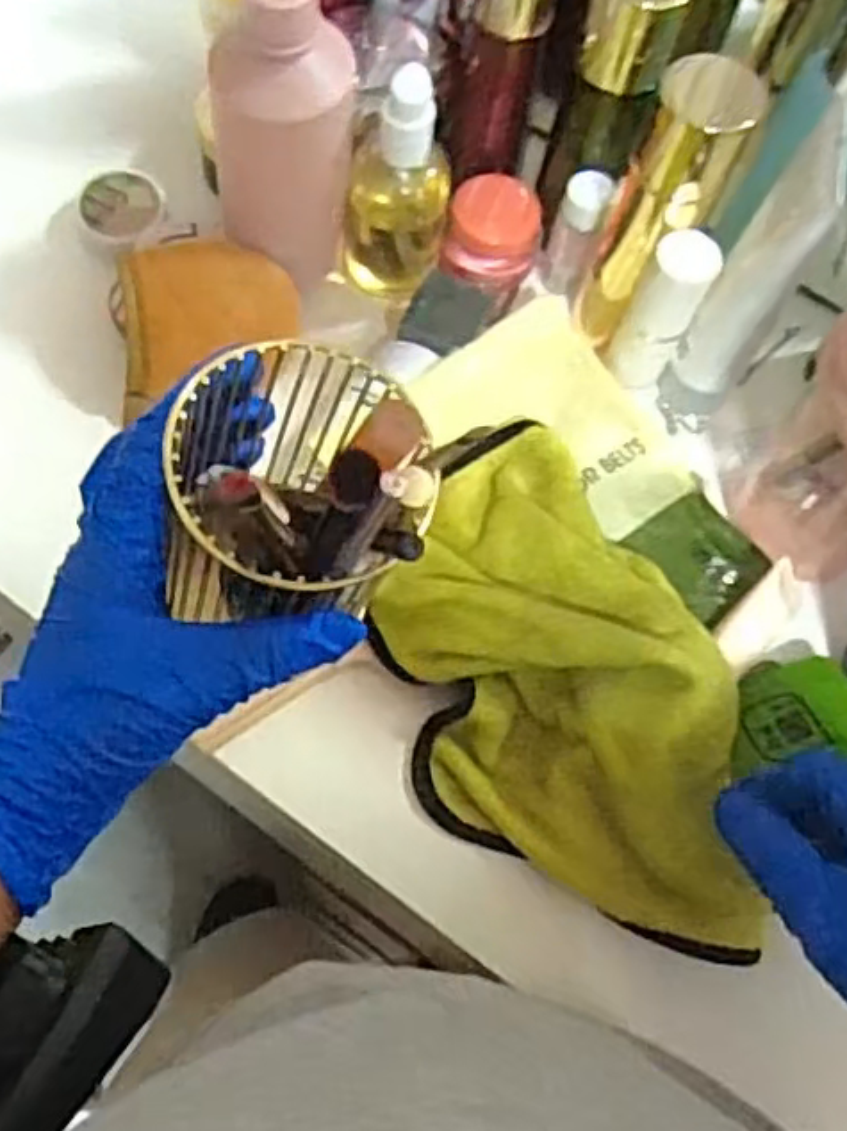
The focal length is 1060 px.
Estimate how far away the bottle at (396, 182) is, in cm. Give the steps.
Edges: (419, 62), (381, 298)
Physical size ≈ 11.7 cm
Apparent size = √((419 − 381)² + (298 − 62)²) = 239 px
Distance from the camera = focal length × physical size / apparent size = 1060 × 11.7 / 239 = 51.9 cm
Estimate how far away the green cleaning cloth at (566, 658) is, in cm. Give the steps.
Edges: (426, 530), (758, 956)
Physical size ≈ 23.7 cm
Apparent size = √((758 − 426)² + (956 − 530)²) = 540 px
Distance from the camera = focal length × physical size / apparent size = 1060 × 23.7 / 540 = 46.5 cm
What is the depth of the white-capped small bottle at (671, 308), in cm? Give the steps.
Edges: (704, 232), (619, 381)
Physical size ≈ 8.2 cm
Apparent size = √((704 − 619)² + (381 − 232)²) = 172 px
Distance from the camera = focal length × physical size / apparent size = 1060 × 8.2 / 172 = 50.5 cm
